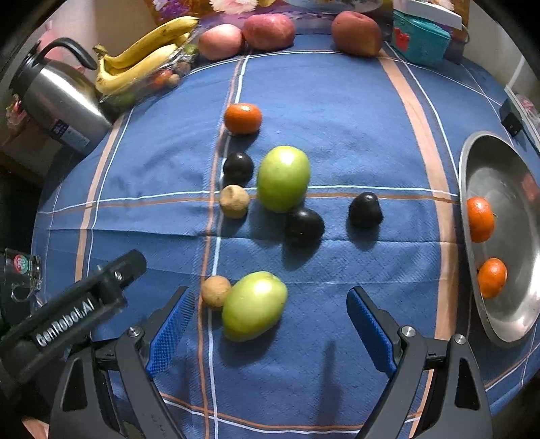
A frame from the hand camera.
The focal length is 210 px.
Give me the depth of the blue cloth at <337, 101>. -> Close to 17.8cm.
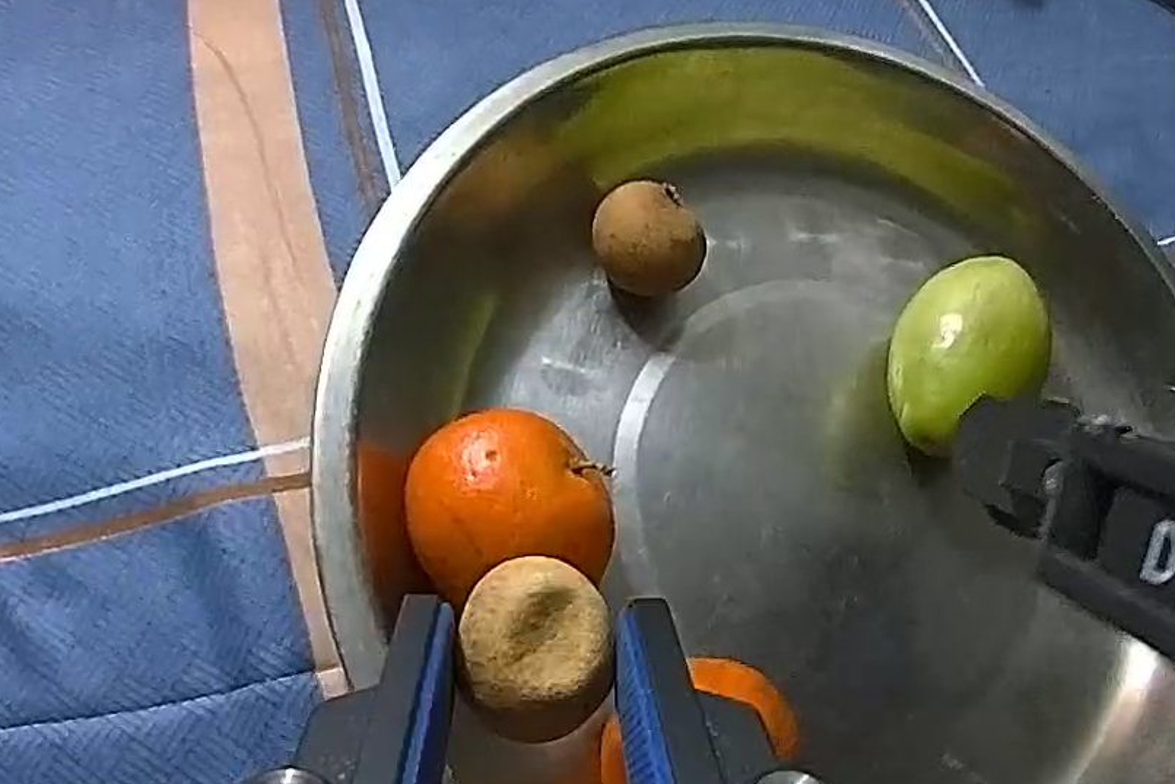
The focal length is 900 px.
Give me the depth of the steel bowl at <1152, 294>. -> Close to 20.5cm.
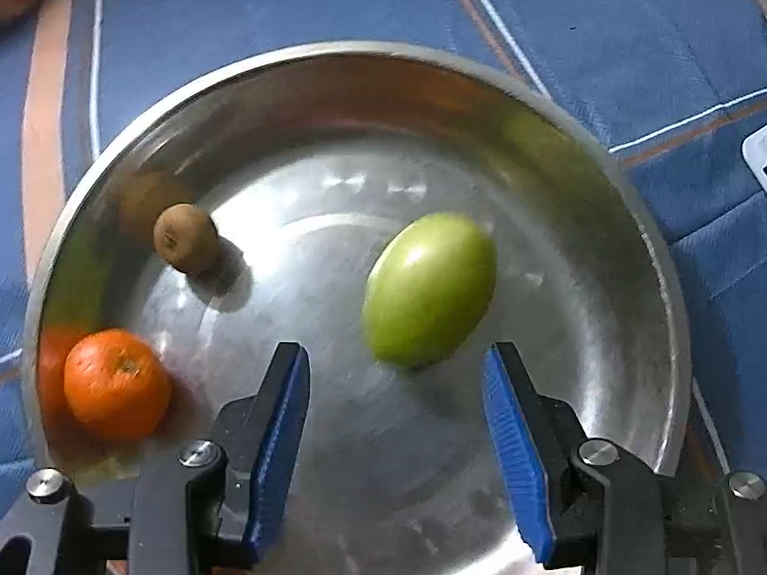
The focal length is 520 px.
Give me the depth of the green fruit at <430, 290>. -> Close to 16.0cm.
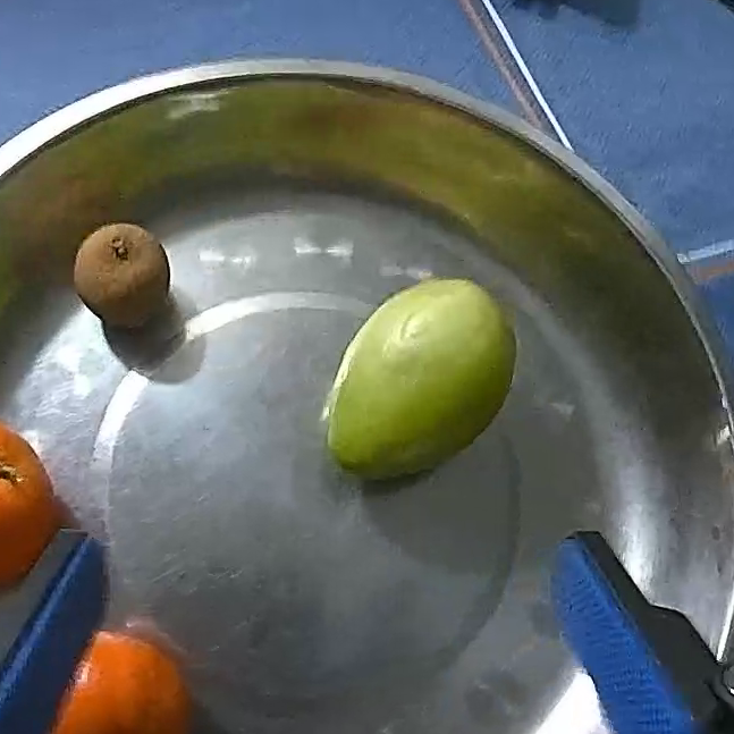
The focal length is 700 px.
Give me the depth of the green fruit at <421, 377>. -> Close to 15.6cm.
